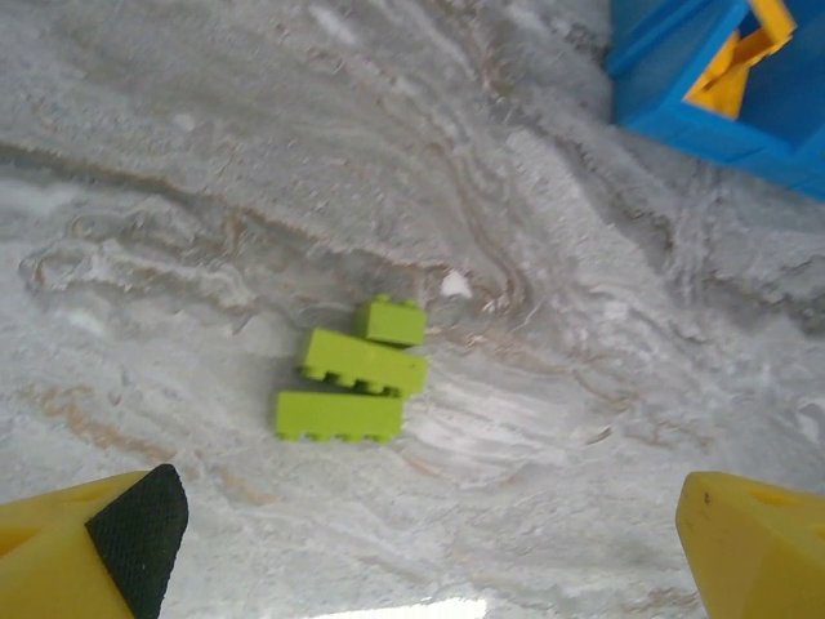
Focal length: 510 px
Length of the straight line joining the long green brick at x=342, y=360 and the green lego at x=351, y=418? Round it. Tell me briefly. Answer: They're about 3 centimetres apart.
Find the true width of the green lego at x=351, y=418. Round it. Tell me briefly. Answer: Maybe 2 centimetres.
Along whichever side is longest, how long is the green lego at x=351, y=418? Round it. Tell me briefly. Answer: Looks like 6 centimetres.
How long is the long green brick at x=342, y=360 in actual size? Round it. Tell me briefly. Answer: I'd say 6 centimetres.
